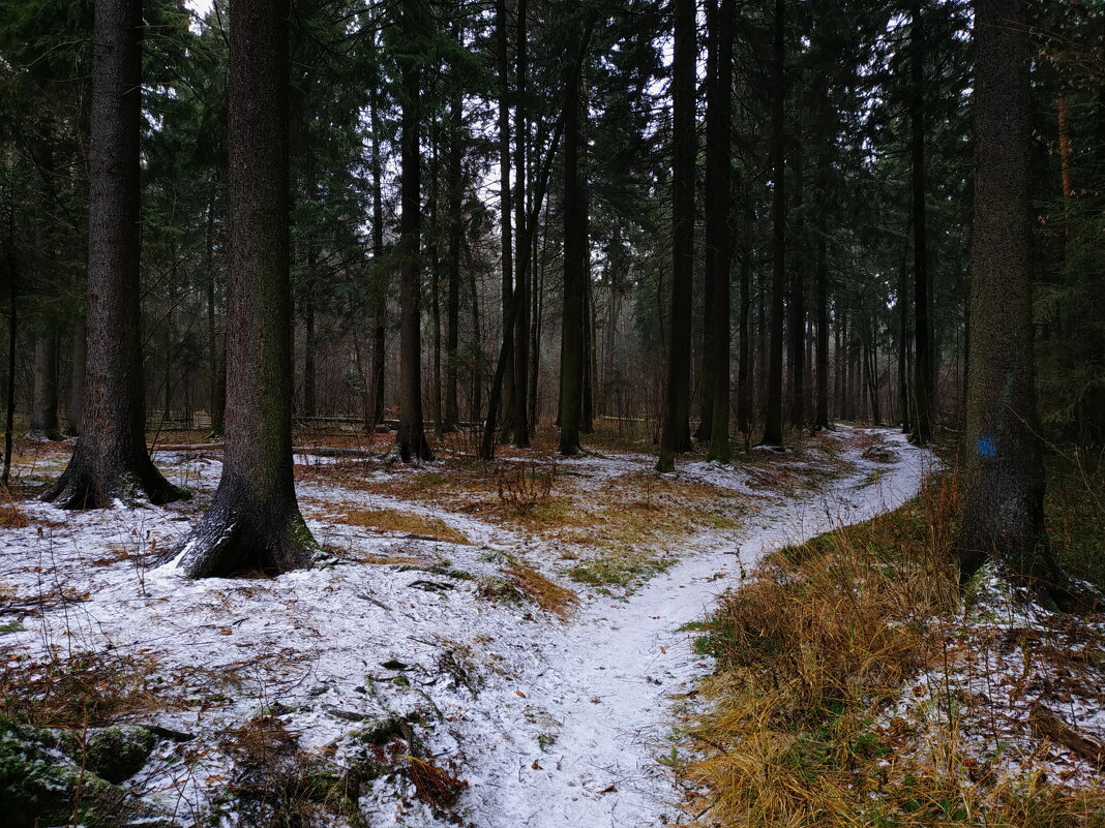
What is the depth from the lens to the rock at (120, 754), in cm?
203.3
